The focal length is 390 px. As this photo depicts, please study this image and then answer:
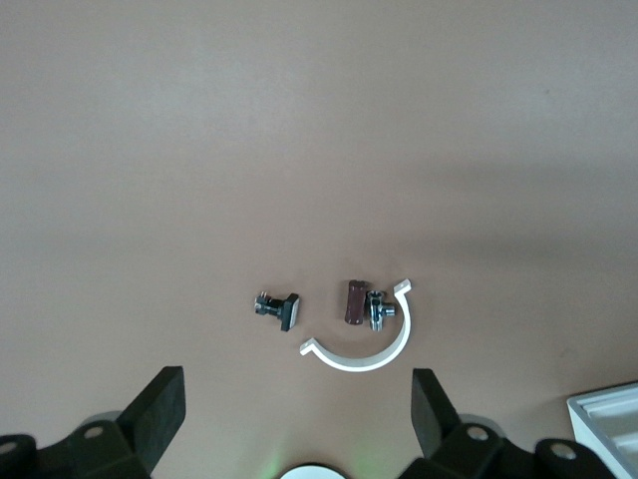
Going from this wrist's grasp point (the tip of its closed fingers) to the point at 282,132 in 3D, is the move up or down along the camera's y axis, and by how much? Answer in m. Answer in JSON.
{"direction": "up", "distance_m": 0.214}

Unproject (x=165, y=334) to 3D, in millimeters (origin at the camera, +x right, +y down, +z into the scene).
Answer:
(-255, 149, 629)

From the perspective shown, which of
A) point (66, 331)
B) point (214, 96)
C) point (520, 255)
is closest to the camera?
point (214, 96)

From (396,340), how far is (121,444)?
1.761ft

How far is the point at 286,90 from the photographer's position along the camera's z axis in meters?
0.51

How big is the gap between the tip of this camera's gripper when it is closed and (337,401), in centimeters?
52.0

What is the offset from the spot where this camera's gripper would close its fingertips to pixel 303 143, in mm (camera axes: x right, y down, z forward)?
(-15, -199, 363)

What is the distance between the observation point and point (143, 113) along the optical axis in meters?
0.53

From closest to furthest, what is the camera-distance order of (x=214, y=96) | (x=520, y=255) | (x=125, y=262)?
(x=214, y=96) → (x=520, y=255) → (x=125, y=262)

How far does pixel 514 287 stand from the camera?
0.56m

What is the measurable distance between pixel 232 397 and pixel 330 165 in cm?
42.3

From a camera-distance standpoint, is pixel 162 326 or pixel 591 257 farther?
pixel 162 326

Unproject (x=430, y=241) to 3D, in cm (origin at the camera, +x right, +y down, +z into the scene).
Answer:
(15.5, -0.3, 55.3)

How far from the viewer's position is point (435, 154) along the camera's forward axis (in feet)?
1.70

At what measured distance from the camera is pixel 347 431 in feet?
2.16

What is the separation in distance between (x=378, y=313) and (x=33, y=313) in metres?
0.56

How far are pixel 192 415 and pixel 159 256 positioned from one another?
293 mm

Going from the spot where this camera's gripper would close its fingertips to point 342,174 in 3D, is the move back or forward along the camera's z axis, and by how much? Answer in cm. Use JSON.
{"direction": "forward", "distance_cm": 37.1}

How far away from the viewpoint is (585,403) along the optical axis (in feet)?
1.93

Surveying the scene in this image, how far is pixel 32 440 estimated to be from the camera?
106 mm

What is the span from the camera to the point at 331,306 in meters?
0.59

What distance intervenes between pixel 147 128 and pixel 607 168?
2.056ft

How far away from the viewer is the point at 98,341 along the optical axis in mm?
642

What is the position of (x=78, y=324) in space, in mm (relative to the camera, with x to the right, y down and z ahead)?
(-404, 134, 635)

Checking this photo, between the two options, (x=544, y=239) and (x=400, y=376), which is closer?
(x=544, y=239)

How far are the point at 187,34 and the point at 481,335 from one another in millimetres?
595

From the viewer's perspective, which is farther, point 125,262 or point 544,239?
point 125,262
